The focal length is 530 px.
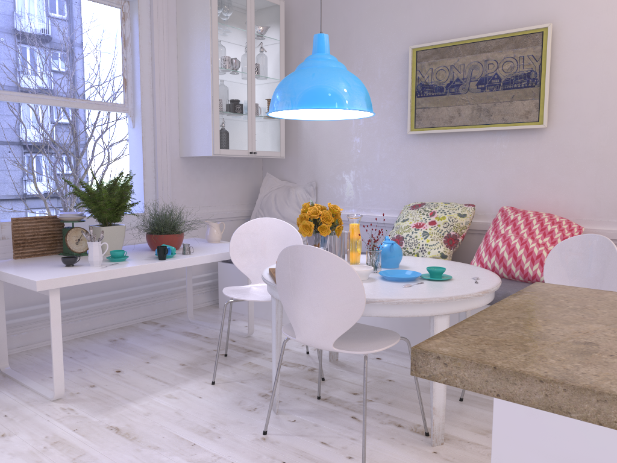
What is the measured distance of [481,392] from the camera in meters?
0.77

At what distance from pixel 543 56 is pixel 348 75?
1469 millimetres

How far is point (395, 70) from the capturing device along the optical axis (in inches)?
159

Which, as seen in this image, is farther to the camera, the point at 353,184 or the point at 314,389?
the point at 353,184

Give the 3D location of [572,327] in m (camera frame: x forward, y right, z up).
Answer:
(0.94, 0.46, -0.17)

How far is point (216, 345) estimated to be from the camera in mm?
3452

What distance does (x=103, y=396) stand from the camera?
267 cm

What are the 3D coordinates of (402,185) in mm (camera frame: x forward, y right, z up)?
(4075, 715, 352)

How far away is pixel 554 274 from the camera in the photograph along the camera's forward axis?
8.36 ft

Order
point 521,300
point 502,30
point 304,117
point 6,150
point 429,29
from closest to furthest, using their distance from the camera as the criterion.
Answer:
point 521,300
point 304,117
point 502,30
point 429,29
point 6,150

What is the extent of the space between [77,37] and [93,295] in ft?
5.83

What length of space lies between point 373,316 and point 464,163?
6.66 ft

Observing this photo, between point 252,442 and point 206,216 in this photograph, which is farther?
point 206,216

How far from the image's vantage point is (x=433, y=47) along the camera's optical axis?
12.3 feet

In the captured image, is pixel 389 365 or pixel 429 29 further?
pixel 429 29

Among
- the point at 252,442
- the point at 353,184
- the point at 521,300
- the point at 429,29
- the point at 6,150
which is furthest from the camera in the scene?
the point at 6,150

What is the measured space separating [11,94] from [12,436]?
7.03 ft

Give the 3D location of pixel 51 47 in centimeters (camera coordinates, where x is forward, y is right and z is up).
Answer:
(355, -171, 122)

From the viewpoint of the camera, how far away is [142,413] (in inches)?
97.5

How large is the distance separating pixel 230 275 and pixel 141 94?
153 centimetres

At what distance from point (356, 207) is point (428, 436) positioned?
2.35 m

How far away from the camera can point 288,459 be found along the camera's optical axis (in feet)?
6.85

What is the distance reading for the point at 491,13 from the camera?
355cm
